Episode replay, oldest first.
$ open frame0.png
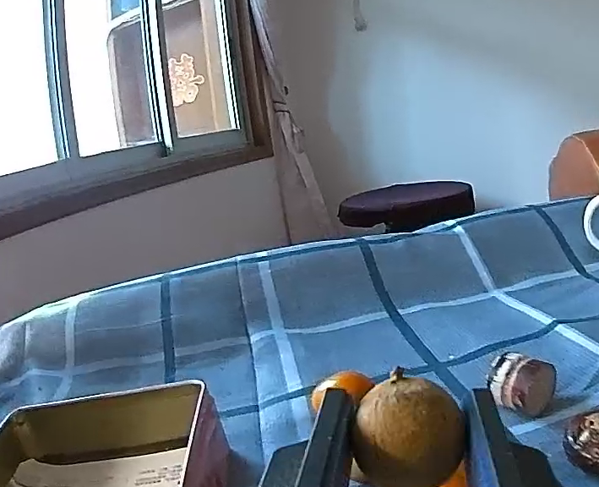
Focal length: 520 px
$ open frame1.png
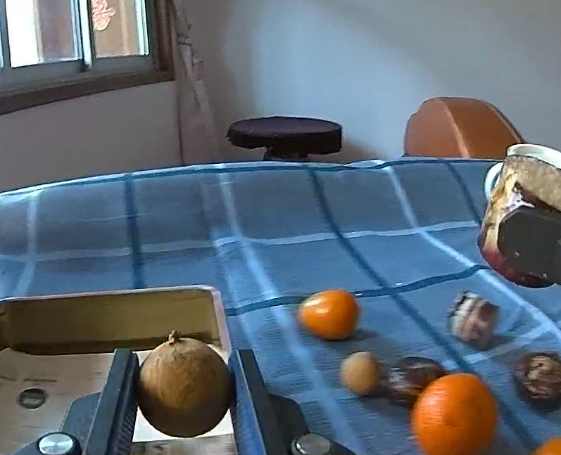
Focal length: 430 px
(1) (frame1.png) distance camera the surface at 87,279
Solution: 1 foot
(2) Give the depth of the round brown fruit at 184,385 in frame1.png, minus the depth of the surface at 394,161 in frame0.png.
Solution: -9 feet
